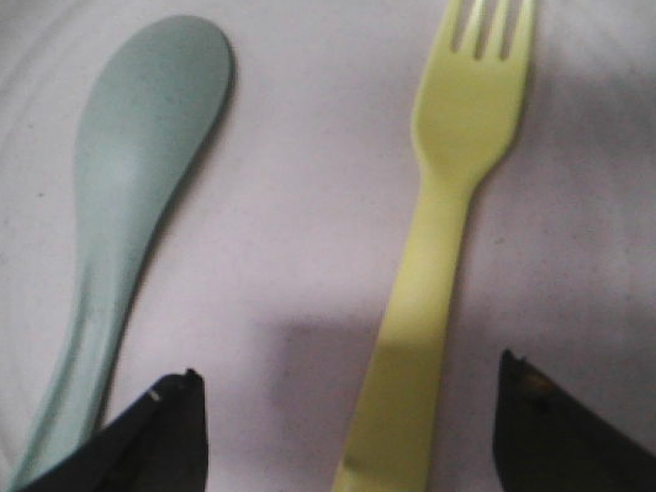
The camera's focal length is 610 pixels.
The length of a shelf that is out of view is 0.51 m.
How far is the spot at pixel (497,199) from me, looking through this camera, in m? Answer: 0.153 m
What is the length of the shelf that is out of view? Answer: The shelf is 0.51 m long.
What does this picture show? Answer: It shows two pieces of cutlery lying on a pale surface, with dark gripper fingers at the bottom edge.
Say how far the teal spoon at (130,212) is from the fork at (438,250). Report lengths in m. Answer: 0.077 m
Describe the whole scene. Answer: A grey-green spoon and a yellow fork lie side by side on a pale, slightly pinkish surface. Two dark gripper fingers reach in from the bottom corners, and soft shadows fall across the surface.
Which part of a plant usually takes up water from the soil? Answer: The roots usually take up water from the soil.
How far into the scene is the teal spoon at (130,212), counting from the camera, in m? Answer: 0.152 m
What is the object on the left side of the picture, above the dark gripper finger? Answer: It is a spoon.
